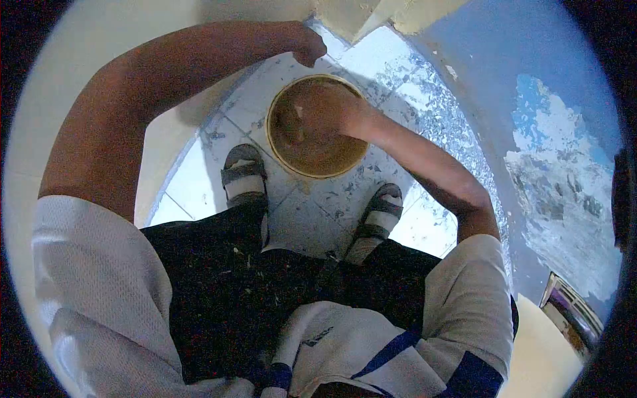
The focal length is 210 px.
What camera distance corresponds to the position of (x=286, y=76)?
0.439m

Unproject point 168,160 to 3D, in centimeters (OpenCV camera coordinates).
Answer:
(-43.1, -11.9, 47.1)

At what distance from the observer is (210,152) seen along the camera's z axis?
0.479 m

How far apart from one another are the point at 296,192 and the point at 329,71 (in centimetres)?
33.4

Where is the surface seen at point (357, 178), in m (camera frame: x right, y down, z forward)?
(0.112, -0.062, 0.546)

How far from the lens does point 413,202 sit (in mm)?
587

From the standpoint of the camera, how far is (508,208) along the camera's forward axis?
0.631 metres

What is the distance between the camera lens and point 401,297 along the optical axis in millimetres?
424

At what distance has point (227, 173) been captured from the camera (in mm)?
491

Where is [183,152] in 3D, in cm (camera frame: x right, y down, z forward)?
(-37.1, -13.5, 47.2)

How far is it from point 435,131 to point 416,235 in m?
0.354

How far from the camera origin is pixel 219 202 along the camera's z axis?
51.6 centimetres

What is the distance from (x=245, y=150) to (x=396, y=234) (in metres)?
0.518

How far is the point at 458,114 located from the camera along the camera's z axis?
0.505 metres

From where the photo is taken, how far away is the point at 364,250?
515 mm
